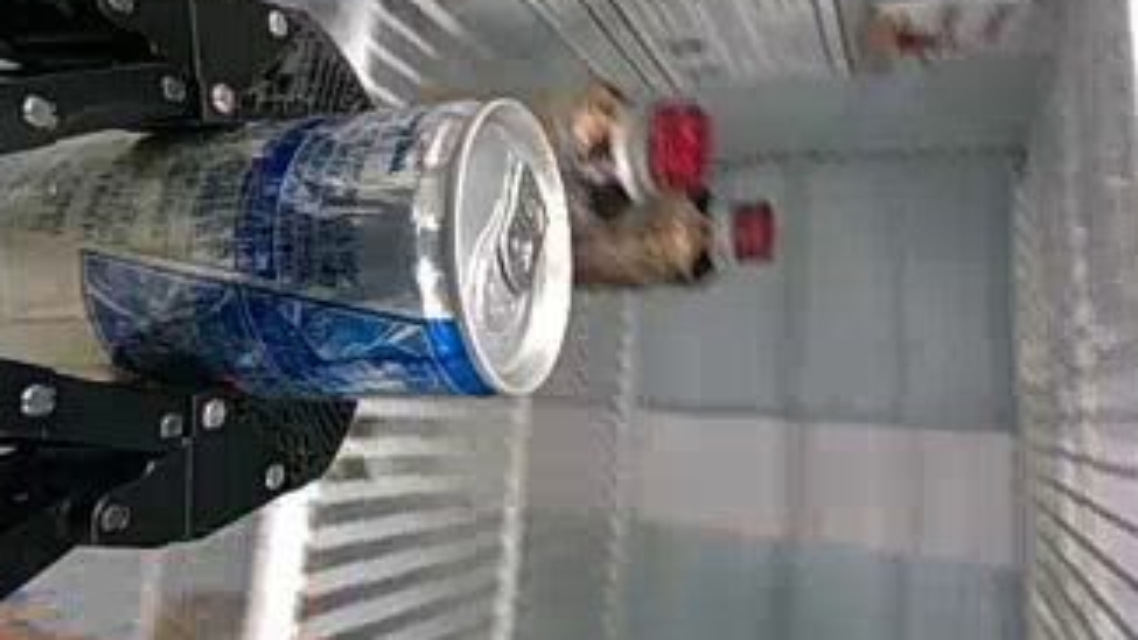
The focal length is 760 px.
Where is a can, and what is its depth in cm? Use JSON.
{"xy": [316, 257], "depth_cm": 12.0}
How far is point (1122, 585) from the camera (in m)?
0.251
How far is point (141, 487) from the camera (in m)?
0.111
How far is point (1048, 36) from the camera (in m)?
0.356
